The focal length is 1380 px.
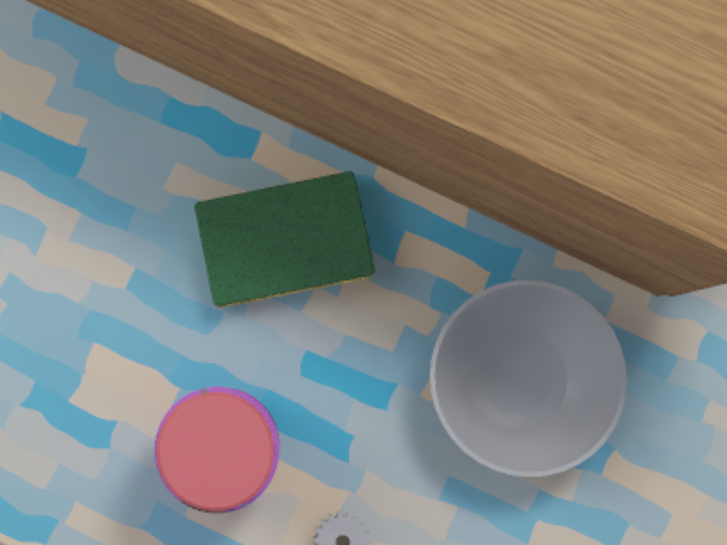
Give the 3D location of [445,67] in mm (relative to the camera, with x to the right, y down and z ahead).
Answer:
(43, -107, 724)

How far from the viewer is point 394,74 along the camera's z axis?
722 millimetres

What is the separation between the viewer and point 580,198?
757 millimetres

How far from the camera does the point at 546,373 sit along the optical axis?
36.14 inches

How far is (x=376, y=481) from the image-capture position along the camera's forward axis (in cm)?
91.0

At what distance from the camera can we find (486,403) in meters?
0.914

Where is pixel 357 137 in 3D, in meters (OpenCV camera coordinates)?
(-0.004, -0.085, 0.868)

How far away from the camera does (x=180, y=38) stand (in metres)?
0.818

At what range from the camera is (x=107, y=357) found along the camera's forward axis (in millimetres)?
906

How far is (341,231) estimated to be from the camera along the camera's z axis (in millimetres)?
897

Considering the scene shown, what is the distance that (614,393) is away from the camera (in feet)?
2.907

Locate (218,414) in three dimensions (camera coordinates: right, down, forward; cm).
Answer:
(-8.6, 8.4, 81.2)
